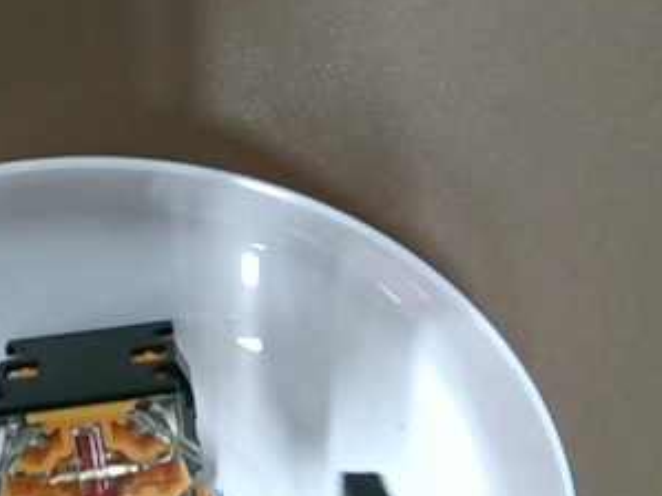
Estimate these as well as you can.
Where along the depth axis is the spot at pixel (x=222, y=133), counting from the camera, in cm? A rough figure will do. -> 15
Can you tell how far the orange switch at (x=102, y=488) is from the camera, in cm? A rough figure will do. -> 14
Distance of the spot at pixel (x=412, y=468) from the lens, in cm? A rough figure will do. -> 18
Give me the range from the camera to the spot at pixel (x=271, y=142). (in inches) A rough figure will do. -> 6
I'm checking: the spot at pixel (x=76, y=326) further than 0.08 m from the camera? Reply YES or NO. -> YES.
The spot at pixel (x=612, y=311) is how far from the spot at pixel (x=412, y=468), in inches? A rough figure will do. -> 2
